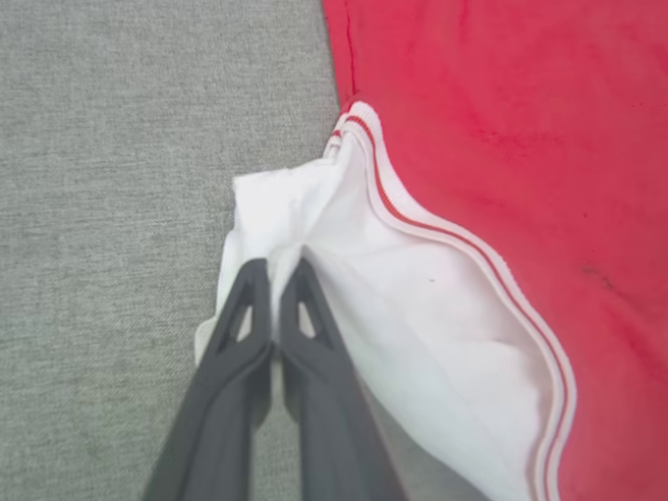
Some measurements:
* **distance from camera to pixel [214, 222]:** 6.8 inches
* **sensor-to-pixel [322, 428] distance:** 2.6 inches
* **pixel [95, 343] z distance from camera:** 5.9 inches
* **point-to-point distance pixel [322, 428]–pixel [95, 343]:** 4.4 inches
* **distance from camera to pixel [462, 2]:** 9.2 inches
* **deeper of pixel [262, 338] and pixel [601, 368]:** pixel [601, 368]
* **sensor-to-pixel [42, 197] distance:** 6.3 inches
* **straight-line distance pixel [601, 368] to pixel [42, 197]:** 8.1 inches
